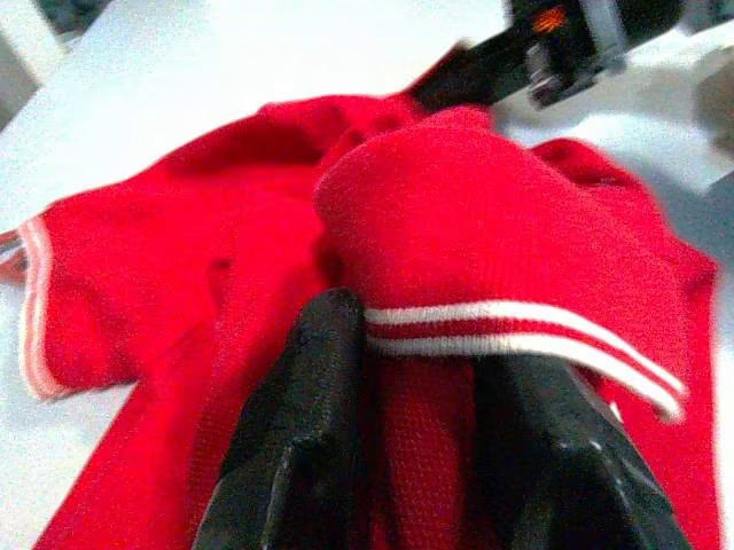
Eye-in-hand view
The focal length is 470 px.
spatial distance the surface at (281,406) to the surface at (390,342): 20 mm
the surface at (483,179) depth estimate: 80 mm
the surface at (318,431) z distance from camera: 58 mm
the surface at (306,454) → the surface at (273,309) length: 60 mm
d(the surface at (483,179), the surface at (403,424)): 43 mm
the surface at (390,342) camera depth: 74 mm
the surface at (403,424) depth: 70 mm
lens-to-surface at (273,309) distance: 114 mm
